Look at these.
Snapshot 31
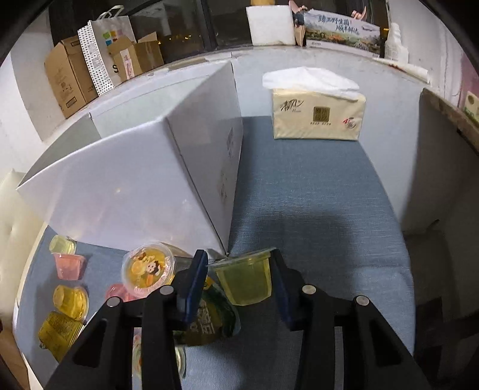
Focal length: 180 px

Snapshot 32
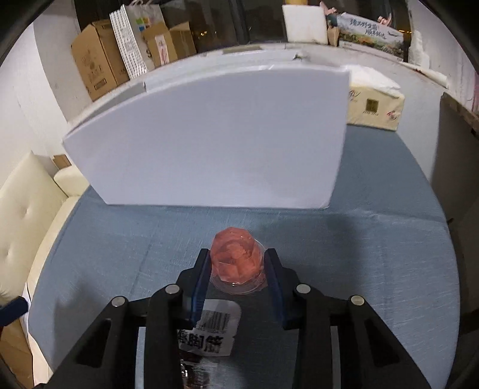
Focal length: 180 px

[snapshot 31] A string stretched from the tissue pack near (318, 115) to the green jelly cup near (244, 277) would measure 21.8 cm.
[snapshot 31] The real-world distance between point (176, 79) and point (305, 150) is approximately 20.5 cm.
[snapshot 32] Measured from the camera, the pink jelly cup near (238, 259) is 10.6 cm away.
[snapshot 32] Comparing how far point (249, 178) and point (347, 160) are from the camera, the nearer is point (249, 178).
